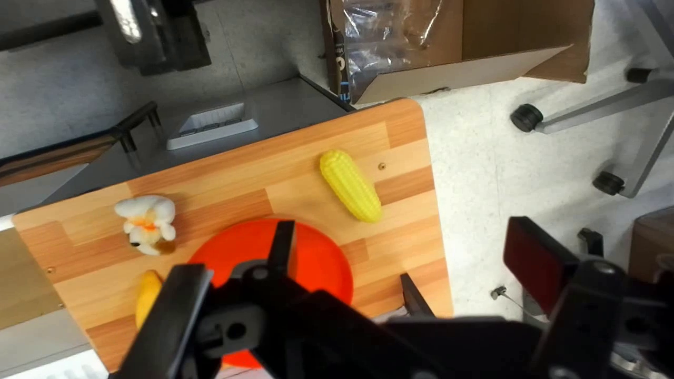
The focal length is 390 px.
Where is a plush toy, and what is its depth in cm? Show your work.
Location: (148, 211)
Opposite edges: (144, 196), (146, 254)
Size in the image = sqrt((146 - 144)^2 + (254 - 196)^2) = 58 px
Physical size: about 5.4 cm
Distance from the camera = focal length * physical size / size in the image = 390 * 5.4 / 58 = 36.3 cm
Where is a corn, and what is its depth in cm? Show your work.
Location: (354, 191)
Opposite edges: (324, 152), (378, 220)
Size in the image = sqrt((378 - 324)^2 + (220 - 152)^2) = 87 px
Physical size: about 9.2 cm
Distance from the camera = focal length * physical size / size in the image = 390 * 9.2 / 87 = 41.2 cm
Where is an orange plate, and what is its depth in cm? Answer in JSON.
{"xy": [239, 245], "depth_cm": 38.1}
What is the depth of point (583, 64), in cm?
59.8
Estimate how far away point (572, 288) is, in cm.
10.0
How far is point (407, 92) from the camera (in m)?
0.693
